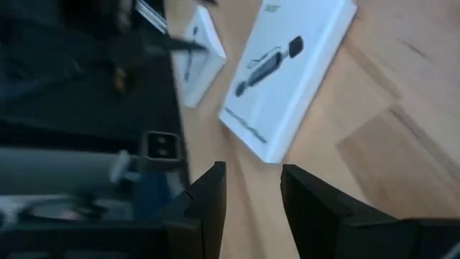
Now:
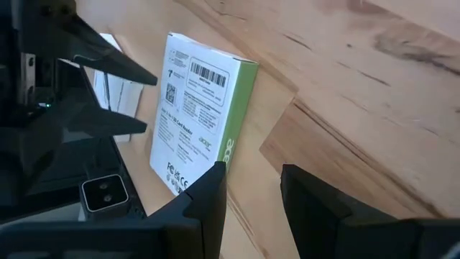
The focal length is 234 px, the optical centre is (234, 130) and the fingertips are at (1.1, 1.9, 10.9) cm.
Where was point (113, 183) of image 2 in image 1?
[170, 141]
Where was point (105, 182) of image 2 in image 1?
[164, 137]
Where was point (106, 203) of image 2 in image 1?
[161, 156]
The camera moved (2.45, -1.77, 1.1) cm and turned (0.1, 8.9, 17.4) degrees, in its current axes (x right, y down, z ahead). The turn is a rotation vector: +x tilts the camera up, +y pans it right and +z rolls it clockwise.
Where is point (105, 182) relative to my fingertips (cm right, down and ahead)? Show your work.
In image 1: (164, 137)
Lens distortion: small
Without the rotation = (164, 137) rotated by (-0.1, -8.9, -17.4) degrees = (129, 165)
Parallax in x = 129 - 105 = 24 px
Pixels from centre = 129 - 234 = -105 px
Depth = (focal length * move right - pixels from centre * move ahead) / parallax = (234 * 2.45 - (-105) * 1.1) / 24 = (573.3 - (-115.5)) / 24 = 688.8 / 24 = 28.7 cm
Right of the camera ≈ -16.1 cm
Down from the camera ≈ 6.4 cm
Offset = (right, down, depth) - fingertips = (-16.1, 6.4, 28.7) - (1.1, 1.9, 10.9) = (-17.2, 4.5, 17.8) cm
Would the fingertips close on that exact spot? no
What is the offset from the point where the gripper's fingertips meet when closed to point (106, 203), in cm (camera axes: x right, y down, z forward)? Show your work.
In image 1: (161, 156)
Lens distortion: small
Without the rotation = (161, 156) rotated by (-0.1, -8.9, -17.4) degrees = (132, 186)
Parallax in x = 132 - 106 = 26 px
Pixels from centre = 132 - 234 = -102 px
Depth = (focal length * move right - pixels from centre * move ahead) / parallax = (234 * 2.45 - (-102) * 1.1) / 26 = (573.3 - (-112.2)) / 26 = 685.5 / 26 = 26.4 cm
Right of the camera ≈ -14.7 cm
Down from the camera ≈ 8.3 cm
Offset = (right, down, depth) - fingertips = (-14.7, 8.3, 26.4) - (1.1, 1.9, 10.9) = (-15.8, 6.4, 15.5) cm
Would the fingertips close on that exact spot? no
